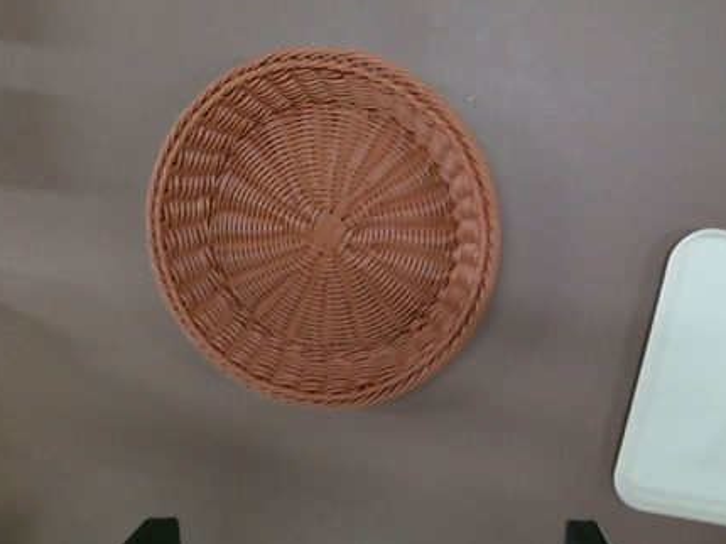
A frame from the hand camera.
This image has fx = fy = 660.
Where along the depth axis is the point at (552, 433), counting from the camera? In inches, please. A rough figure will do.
About 23 in.
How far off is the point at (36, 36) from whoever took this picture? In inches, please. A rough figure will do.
It's 24 in away.
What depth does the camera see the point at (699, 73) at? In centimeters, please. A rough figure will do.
52 cm or so.
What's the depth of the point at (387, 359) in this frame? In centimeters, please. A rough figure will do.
Estimated at 57 cm.
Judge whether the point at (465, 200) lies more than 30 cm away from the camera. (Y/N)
Y
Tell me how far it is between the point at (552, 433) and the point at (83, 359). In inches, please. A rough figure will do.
roughly 18 in
